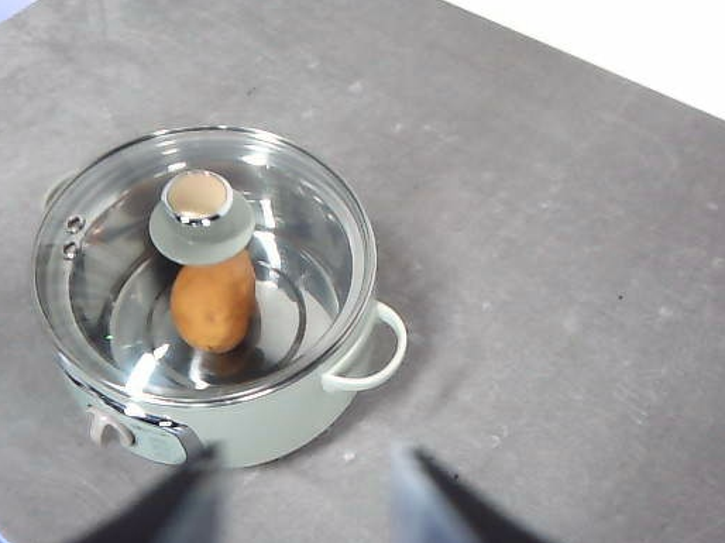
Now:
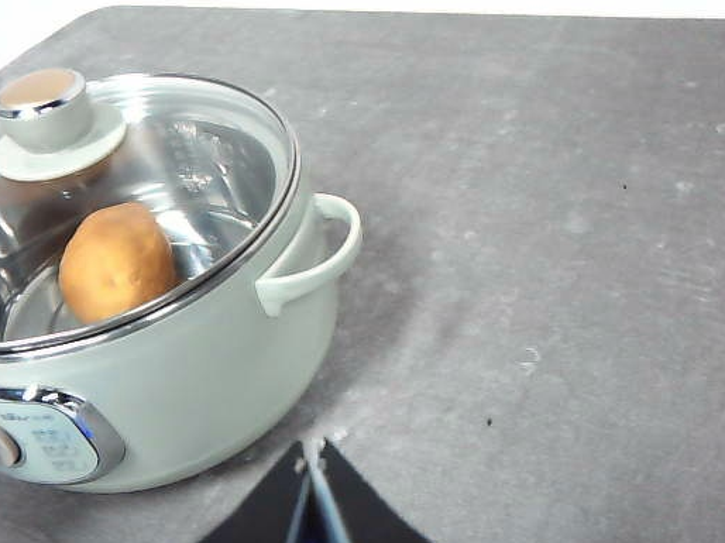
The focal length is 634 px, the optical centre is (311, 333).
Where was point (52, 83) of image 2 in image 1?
[211, 196]
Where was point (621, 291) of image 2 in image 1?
[583, 395]
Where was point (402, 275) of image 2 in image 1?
[425, 329]
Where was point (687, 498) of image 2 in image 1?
out of view
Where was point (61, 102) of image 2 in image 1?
[217, 216]
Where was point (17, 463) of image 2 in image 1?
[131, 445]
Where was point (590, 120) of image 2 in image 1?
[617, 218]
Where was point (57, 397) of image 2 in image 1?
[170, 424]
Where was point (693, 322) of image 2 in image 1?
[623, 438]
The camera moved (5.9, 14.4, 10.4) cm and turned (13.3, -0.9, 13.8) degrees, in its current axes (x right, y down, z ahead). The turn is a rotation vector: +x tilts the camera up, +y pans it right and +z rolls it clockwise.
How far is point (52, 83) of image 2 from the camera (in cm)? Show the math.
Match in image 1: (211, 196)
Lens distortion: small
With the camera's turn undone = (211, 196) rotated by (-13.3, 0.9, -13.8) degrees = (211, 370)
Disparity in y = 370 − 83 = 287 px
Pixels from centre = 370 − 333 = 37 px
Depth = (focal length × move down − pixels from centre × move ahead) / disparity = (634 × 14.4 − 37 × 10.4) / 287 = (9129.6 − 384.8) / 287 = 8744.8 / 287 = 30.5 cm
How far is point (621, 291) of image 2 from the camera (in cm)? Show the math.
Match in image 1: (583, 395)
Lens distortion: small
With the camera's turn undone = (583, 395) rotated by (-13.3, 0.9, -13.8) degrees = (631, 476)
Disparity in y = 476 − 291 = 185 px
Pixels from centre = 476 − 333 = 143 px
Depth = (focal length × move down − pixels from centre × move ahead) / disparity = (634 × 14.4 − 143 × 10.4) / 185 = (9129.6 − 1487.2) / 185 = 7642.4 / 185 = 41.3 cm
